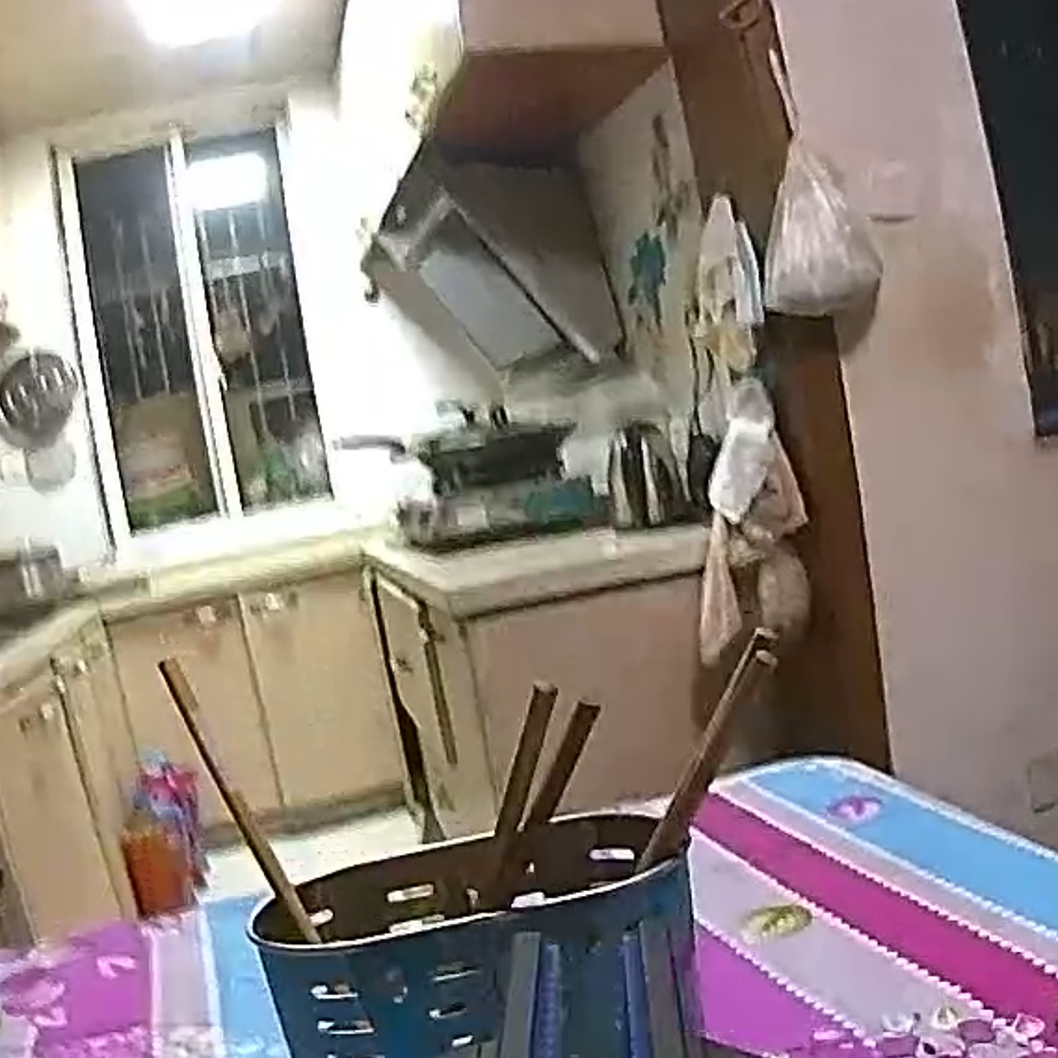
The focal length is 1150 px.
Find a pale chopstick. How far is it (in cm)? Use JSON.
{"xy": [714, 740], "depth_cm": 36.6}
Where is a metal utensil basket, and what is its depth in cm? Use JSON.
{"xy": [395, 984], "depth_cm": 35.1}
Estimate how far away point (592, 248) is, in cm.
240.3
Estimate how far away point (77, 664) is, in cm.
254.1
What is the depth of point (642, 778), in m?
1.943
